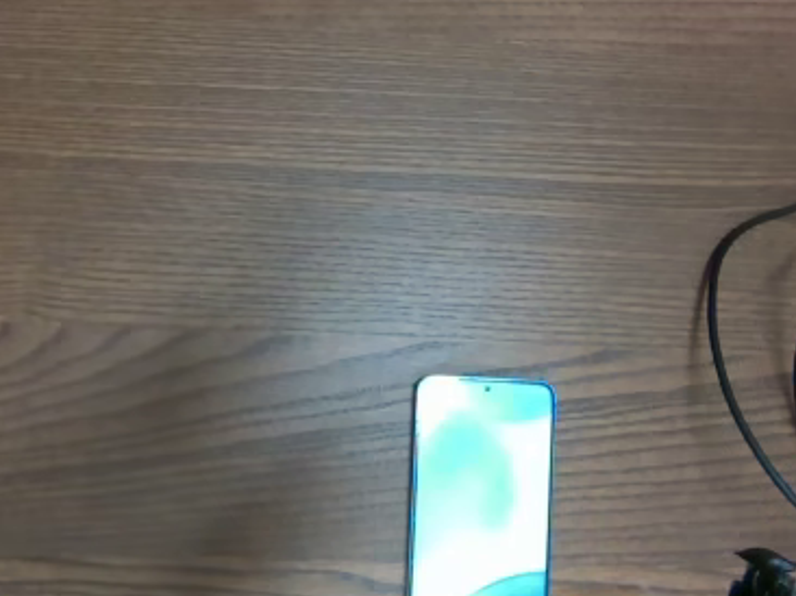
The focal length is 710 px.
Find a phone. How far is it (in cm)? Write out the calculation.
Location: (481, 433)
Edge pixels: (412, 525), (549, 530)
Span in pixels = sqrt((549 - 412)**2 + (530 - 525)**2) = 137 px
True span ~ 7.3 cm
Depth = focal length * true span / span in pixels = 710 * 7.3 / 137 = 37.8 cm
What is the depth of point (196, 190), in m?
0.378
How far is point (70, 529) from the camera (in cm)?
36.5
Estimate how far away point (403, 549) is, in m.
0.378
